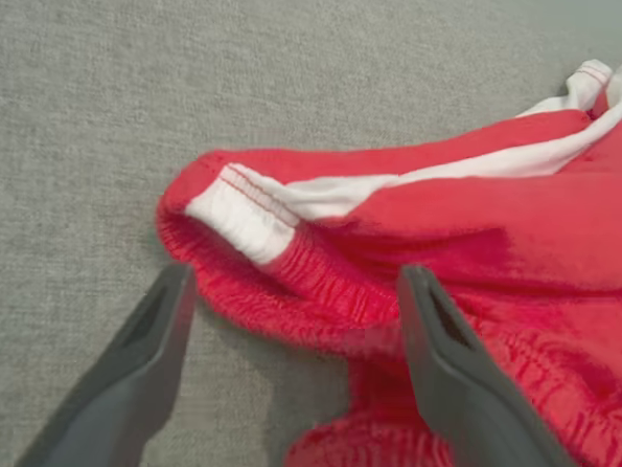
distance camera the spot at pixel (2, 351)
(Unit: meters) Tell me briefly. -> Close to 0.111 meters.
Find the depth of the spot at pixel (405, 5). (Unit: meters) Answer in a sentence. -> The camera is 0.261 meters from the spot at pixel (405, 5).
Find the distance between the spot at pixel (571, 401) and the camera. (Unit: meters) Answer in a sentence. -> The camera is 0.121 meters from the spot at pixel (571, 401).
Along the viewing direction, how far away is the spot at pixel (111, 459)? (Unit: meters) Answer in a sentence. -> That's 0.065 meters.
what is distance of the spot at pixel (234, 324) to the camera
(Unit: meters) Tell me briefly. -> Around 0.138 meters.
what is distance of the spot at pixel (274, 450) to the camera
(Unit: meters) Answer in a sentence. -> The camera is 0.128 meters from the spot at pixel (274, 450).
In this image, is the spot at pixel (445, 368) over 0.2 meters away from the camera? -> No
